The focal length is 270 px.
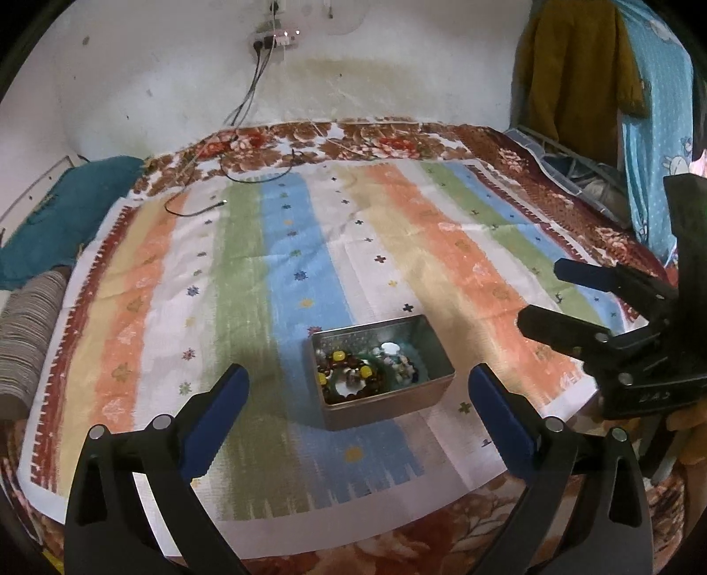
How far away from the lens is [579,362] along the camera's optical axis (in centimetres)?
33.3

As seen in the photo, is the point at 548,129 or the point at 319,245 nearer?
the point at 319,245

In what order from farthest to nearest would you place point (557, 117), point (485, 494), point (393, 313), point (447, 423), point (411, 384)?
point (557, 117) > point (393, 313) > point (411, 384) > point (447, 423) > point (485, 494)

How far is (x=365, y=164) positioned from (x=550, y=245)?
23.46 inches

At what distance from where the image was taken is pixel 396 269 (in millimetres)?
461

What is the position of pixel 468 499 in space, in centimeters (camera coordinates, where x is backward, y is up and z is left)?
(-19.9, -21.0, -11.1)

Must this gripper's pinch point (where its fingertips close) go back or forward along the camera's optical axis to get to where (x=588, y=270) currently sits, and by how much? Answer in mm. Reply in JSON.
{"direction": "forward", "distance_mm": 23}

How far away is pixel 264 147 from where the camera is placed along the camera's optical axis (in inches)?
32.48

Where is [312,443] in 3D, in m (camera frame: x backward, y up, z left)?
(-0.256, -0.162, 0.049)

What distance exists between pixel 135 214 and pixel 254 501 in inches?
30.69

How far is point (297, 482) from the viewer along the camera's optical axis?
8.64 inches

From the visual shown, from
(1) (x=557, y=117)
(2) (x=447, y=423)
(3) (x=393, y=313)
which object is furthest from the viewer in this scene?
(1) (x=557, y=117)

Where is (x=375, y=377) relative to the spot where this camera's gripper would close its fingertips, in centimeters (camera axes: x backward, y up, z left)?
(-17.9, -6.6, -2.1)

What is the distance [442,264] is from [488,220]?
0.260 m

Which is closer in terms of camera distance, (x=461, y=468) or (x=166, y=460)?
(x=166, y=460)

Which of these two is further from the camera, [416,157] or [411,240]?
[416,157]

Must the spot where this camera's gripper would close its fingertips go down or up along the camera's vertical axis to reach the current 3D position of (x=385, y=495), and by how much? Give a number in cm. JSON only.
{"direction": "down", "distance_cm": 16.4}

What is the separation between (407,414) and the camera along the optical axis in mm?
288

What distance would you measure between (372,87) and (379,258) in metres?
0.842

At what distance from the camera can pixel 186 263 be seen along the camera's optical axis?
44.2cm

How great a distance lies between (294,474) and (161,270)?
43.4 centimetres

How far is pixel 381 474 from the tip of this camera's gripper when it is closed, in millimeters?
182

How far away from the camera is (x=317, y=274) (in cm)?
44.5

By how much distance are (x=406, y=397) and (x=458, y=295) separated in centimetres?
23.2

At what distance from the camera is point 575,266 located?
0.163 metres

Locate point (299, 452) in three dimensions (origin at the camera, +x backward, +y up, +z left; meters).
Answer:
(-0.246, -0.169, 0.062)

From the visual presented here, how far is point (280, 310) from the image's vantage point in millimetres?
388
